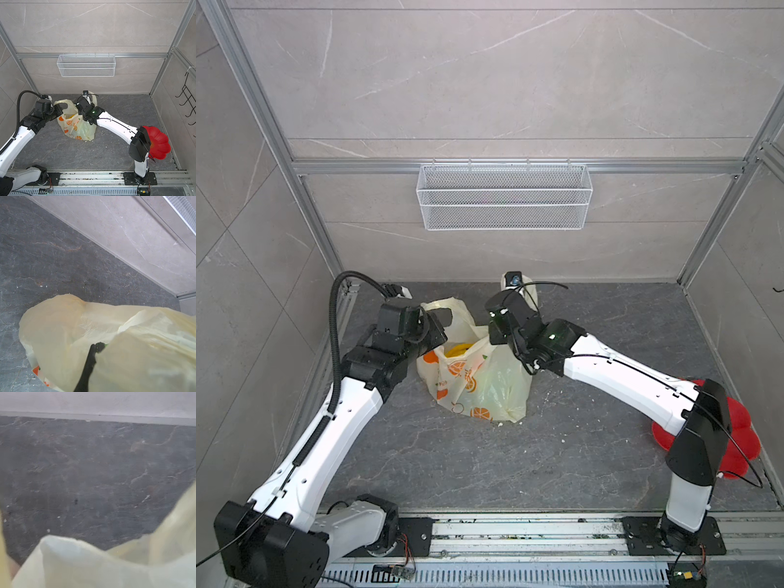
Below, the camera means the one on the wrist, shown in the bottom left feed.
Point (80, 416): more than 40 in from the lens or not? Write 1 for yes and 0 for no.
0
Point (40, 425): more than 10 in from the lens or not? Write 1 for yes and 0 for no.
1
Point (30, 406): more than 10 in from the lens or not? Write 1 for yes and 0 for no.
1
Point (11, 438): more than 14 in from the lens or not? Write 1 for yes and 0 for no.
1
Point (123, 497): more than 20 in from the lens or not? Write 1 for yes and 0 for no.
0
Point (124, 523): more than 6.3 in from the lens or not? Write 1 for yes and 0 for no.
1
